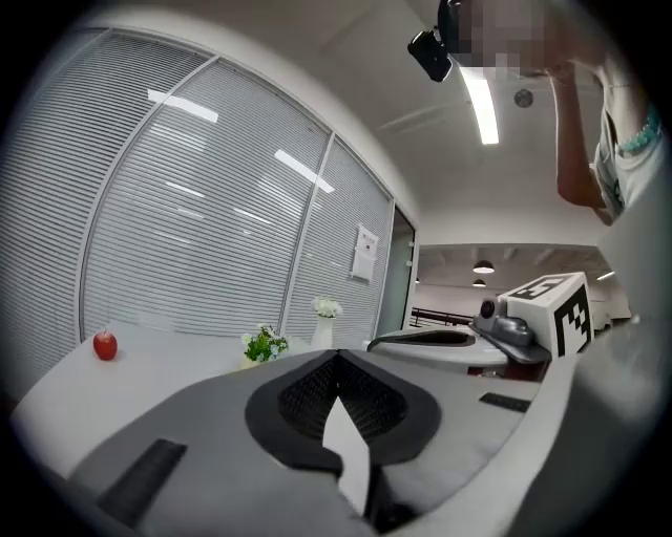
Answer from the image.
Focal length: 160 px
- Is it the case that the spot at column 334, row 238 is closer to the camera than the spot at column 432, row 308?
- Yes
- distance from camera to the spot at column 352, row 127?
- 4.5 feet
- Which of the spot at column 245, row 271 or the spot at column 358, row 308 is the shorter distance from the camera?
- The spot at column 245, row 271
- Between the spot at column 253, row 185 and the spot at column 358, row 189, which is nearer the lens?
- The spot at column 253, row 185
